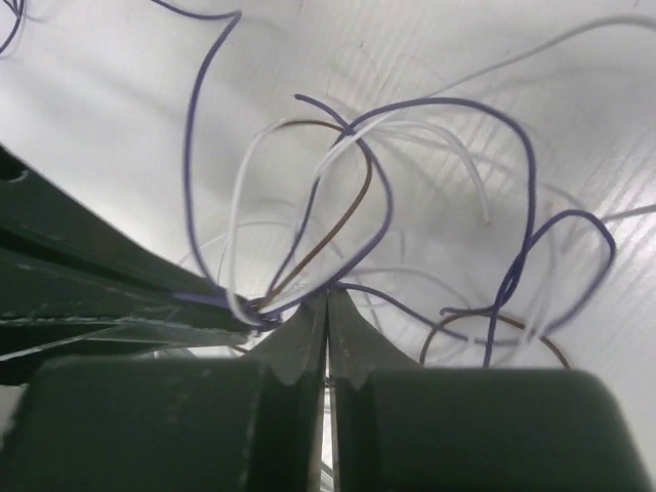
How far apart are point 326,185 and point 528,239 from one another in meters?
0.09

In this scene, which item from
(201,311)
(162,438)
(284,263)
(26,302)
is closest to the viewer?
(162,438)

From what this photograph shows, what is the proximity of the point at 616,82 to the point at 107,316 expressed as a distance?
18.1cm

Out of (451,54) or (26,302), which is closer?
(26,302)

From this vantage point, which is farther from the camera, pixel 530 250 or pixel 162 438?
pixel 530 250

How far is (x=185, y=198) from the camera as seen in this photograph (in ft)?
0.76

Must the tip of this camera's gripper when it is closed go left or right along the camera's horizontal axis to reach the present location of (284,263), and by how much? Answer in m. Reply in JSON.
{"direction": "left", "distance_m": 0.023}

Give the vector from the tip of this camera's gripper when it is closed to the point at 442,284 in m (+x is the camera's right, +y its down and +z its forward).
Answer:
(0.050, 0.000, 0.028)

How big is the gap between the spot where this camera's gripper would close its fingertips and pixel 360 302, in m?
0.05

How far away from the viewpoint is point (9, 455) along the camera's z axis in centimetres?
2.9

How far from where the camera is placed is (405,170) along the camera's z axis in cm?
17.5

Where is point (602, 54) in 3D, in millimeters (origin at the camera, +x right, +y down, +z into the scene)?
(94, -66, 140)

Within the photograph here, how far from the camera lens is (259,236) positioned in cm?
21.4

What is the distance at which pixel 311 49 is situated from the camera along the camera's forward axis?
7.25 inches

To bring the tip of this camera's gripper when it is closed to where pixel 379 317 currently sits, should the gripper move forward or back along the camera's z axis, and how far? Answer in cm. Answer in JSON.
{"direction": "forward", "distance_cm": 4.3}

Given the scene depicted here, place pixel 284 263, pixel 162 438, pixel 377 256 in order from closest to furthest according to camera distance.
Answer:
1. pixel 162 438
2. pixel 377 256
3. pixel 284 263

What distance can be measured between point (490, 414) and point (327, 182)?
0.17 m

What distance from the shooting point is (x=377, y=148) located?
179 mm

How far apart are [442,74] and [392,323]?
0.11m

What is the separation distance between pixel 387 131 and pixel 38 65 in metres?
0.25

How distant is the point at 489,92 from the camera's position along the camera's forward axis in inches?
6.17

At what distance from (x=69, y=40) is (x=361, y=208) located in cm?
21.8

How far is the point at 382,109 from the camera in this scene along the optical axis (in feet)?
0.57

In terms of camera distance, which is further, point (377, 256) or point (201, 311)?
point (377, 256)

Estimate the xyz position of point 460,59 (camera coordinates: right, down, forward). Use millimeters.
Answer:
(51, -73, 159)

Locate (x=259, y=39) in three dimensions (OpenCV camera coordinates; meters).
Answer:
(-0.035, -0.099, 0.194)

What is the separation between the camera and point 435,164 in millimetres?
170
